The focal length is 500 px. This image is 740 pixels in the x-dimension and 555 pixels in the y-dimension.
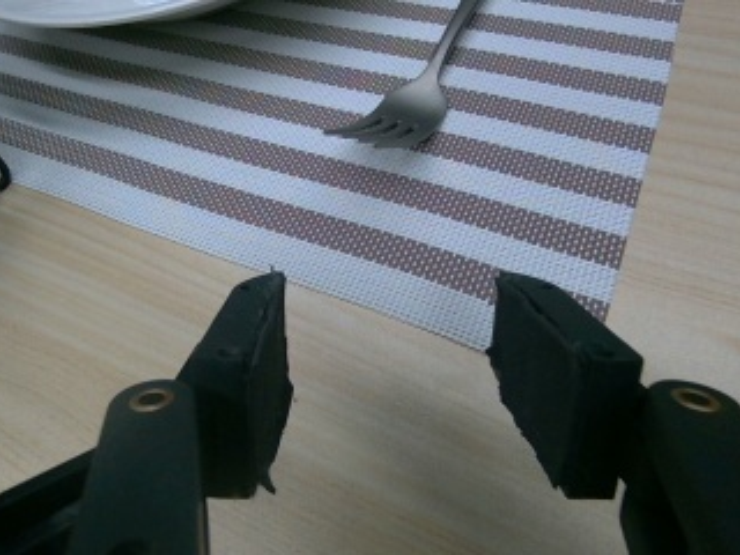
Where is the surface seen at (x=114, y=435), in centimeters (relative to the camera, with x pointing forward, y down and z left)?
(5.9, 1.9, 3.1)

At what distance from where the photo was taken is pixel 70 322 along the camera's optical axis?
151mm

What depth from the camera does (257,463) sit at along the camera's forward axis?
0.071m

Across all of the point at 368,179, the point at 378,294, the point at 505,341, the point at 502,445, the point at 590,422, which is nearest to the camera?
the point at 590,422

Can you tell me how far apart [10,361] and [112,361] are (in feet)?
0.110

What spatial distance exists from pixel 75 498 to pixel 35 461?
0.089m

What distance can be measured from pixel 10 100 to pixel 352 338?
0.190 meters

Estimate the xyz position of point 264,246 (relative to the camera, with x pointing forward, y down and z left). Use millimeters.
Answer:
(158, -10, 33)

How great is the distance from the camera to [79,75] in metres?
0.212

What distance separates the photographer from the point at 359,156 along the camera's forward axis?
0.566 ft

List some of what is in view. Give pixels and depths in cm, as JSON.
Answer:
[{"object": "striped placemat", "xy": [551, 174], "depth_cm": 16.1}, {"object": "fork", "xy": [412, 105], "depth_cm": 17.8}]

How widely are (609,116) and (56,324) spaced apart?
191 millimetres

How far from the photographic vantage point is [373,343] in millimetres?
139

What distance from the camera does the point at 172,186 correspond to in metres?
0.174

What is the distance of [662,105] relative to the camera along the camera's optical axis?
0.172 m

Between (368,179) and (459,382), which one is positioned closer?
(459,382)

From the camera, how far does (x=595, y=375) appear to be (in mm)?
65

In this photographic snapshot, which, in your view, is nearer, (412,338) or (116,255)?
(412,338)
